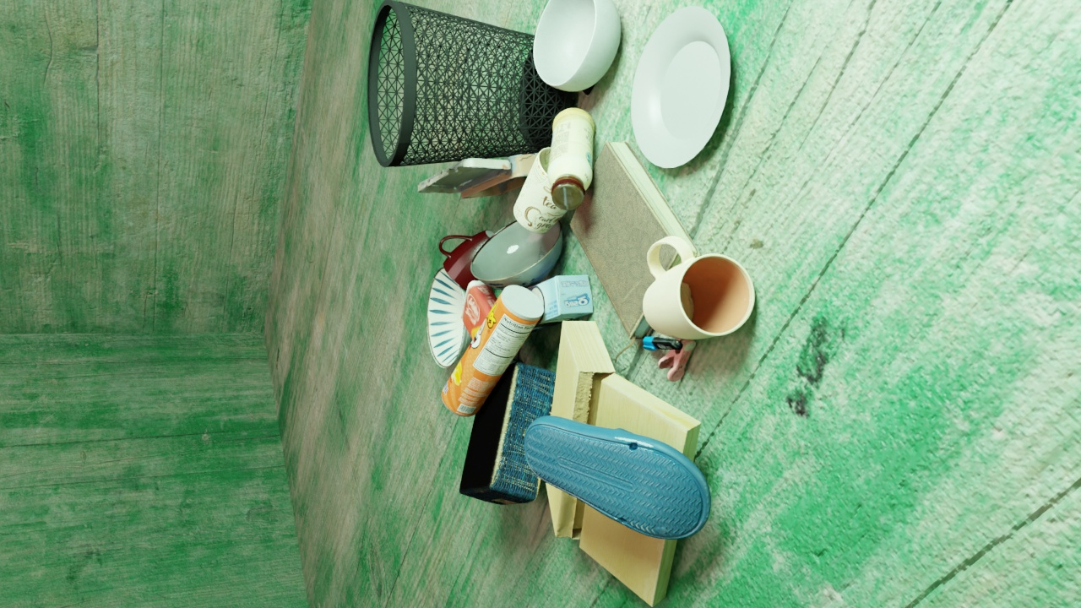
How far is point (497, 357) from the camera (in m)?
1.06
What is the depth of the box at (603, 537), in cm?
92.6
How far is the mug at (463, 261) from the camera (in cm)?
128.3
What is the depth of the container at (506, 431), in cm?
112.4
